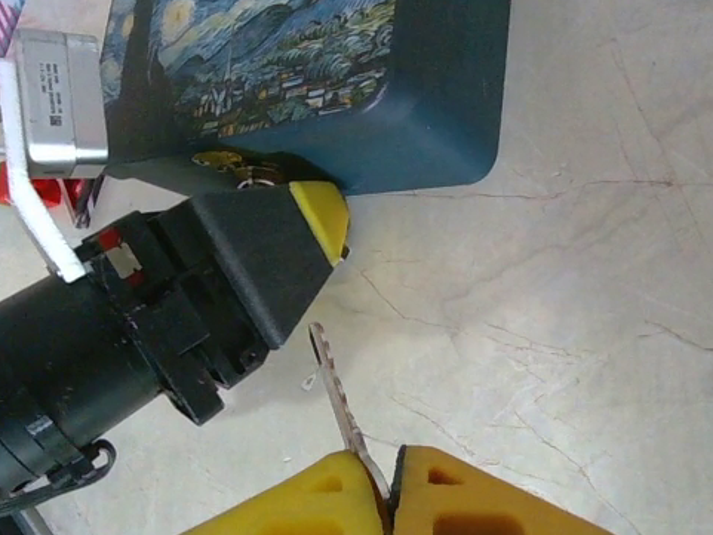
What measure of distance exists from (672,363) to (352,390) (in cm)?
12.1

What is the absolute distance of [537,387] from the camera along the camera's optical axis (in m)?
0.193

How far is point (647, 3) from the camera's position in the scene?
0.195 m

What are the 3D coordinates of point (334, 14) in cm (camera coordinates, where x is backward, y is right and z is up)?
(-17.9, -0.7, 7.8)

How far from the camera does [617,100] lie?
195 millimetres

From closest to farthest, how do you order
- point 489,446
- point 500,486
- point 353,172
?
point 500,486, point 489,446, point 353,172

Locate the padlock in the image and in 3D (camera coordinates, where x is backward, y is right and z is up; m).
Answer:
(239, 172), at (-0.229, -0.045, 0.037)

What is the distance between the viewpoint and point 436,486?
0.076 meters

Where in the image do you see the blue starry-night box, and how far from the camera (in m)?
(356, 43), 0.171 m

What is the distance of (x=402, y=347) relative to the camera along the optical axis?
22.9 centimetres

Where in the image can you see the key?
(337,400)

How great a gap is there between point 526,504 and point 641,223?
139mm

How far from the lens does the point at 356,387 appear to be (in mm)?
238

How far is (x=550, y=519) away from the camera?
68mm

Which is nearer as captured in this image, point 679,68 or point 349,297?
point 679,68

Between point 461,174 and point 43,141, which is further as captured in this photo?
point 461,174

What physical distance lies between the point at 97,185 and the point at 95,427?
256mm

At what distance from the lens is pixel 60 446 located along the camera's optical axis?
0.180m

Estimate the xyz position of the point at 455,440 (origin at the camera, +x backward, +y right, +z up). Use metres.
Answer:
(-0.207, 0.036, -0.062)

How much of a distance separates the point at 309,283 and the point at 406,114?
71 millimetres
